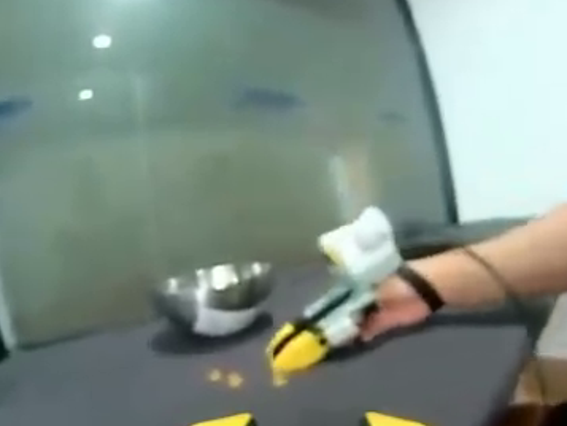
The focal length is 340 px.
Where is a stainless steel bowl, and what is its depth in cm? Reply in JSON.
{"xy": [215, 299], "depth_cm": 43.5}
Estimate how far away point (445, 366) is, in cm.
29.6
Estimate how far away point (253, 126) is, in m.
0.92
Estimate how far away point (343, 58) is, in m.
1.15
